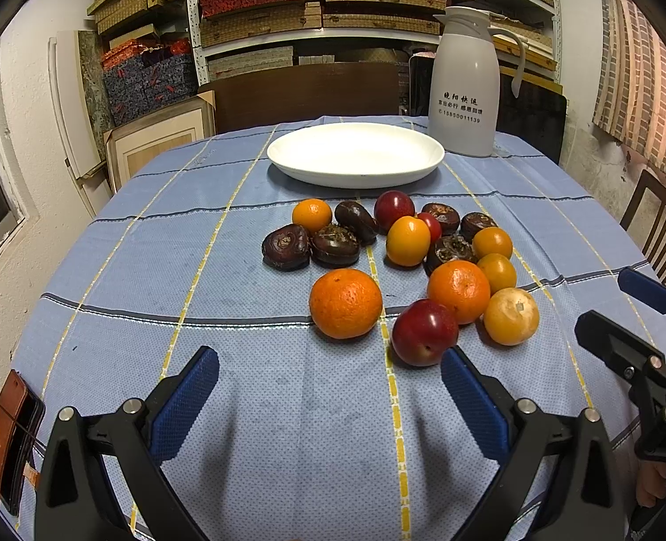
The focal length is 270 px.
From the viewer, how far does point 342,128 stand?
45.1 cm

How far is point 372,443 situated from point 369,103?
1252 millimetres

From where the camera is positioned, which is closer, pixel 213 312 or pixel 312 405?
pixel 312 405

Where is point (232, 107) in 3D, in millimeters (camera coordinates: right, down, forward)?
(-441, -723, 990)

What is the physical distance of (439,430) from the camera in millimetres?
128

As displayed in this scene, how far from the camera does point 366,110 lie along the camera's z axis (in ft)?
3.490

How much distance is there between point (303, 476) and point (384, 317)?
0.393 feet

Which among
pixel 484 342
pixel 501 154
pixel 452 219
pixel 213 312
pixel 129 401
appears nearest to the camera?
pixel 129 401

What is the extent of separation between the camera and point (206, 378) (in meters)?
0.096

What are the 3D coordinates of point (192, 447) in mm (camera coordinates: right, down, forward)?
(-84, 106, 122)

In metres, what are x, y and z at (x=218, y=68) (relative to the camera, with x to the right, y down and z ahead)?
(-0.520, -0.925, 0.905)

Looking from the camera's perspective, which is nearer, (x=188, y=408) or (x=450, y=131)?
(x=188, y=408)

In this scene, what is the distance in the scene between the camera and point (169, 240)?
27.3 centimetres

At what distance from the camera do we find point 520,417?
0.190 feet

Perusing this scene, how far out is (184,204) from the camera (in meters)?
0.331

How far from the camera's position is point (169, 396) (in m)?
0.070

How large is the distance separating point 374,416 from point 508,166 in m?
0.488

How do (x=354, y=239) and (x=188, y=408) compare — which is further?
(x=354, y=239)

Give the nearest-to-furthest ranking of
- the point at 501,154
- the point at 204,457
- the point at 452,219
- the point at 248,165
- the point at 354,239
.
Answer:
the point at 204,457 → the point at 354,239 → the point at 452,219 → the point at 248,165 → the point at 501,154

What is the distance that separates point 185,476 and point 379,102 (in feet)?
4.311

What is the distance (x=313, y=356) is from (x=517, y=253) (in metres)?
0.224

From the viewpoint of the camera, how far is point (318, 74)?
95.2cm

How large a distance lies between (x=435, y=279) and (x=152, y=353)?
0.711 ft
